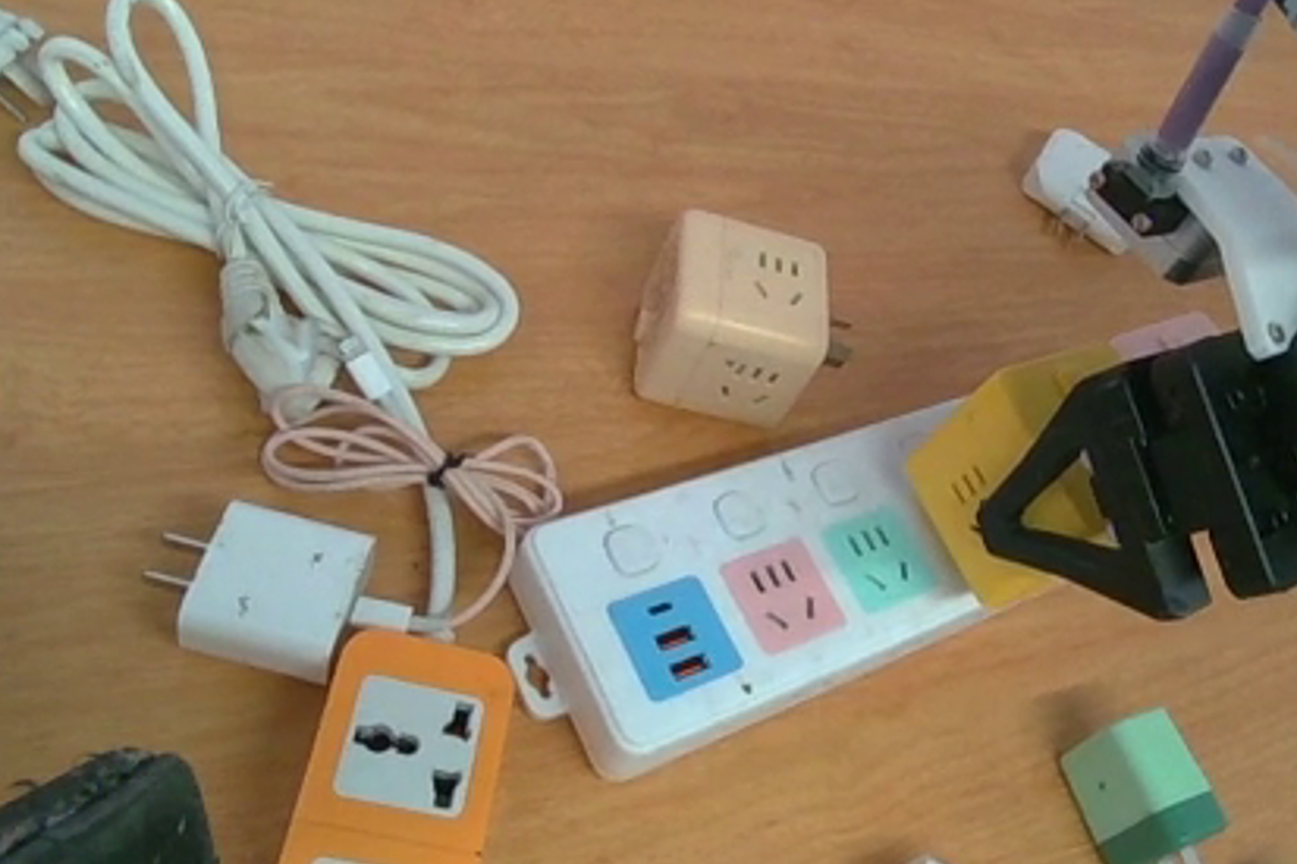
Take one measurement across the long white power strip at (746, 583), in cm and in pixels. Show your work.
True size ≈ 8.1 cm
Opposite edges: (713, 475), (784, 707)
Size in the image = √((784 − 713)² + (707 − 475)²) = 243 px
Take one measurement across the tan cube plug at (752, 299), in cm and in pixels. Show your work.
True size ≈ 6.9 cm
Opposite edges: (723, 415), (769, 232)
Size in the image = √((769 − 723)² + (415 − 232)²) = 189 px
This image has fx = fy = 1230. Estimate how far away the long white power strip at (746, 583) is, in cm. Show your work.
Distance = focal length × true size / size in the image = 1230 × 8.1 / 243 = 41.0 cm
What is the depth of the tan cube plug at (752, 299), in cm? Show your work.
Distance = focal length × true size / size in the image = 1230 × 6.9 / 189 = 44.9 cm
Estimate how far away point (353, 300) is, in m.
0.408
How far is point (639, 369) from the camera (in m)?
0.451
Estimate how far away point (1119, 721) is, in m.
0.416
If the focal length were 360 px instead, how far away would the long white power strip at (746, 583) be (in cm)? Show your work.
Distance = focal length × true size / size in the image = 360 × 8.1 / 243 = 12.0 cm
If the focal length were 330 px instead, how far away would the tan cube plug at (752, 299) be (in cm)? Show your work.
Distance = focal length × true size / size in the image = 330 × 6.9 / 189 = 12.0 cm
